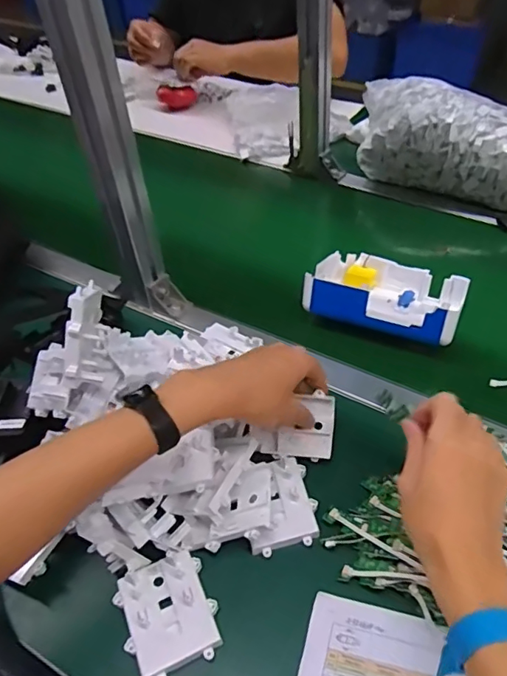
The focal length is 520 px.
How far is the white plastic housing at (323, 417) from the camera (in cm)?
49.8
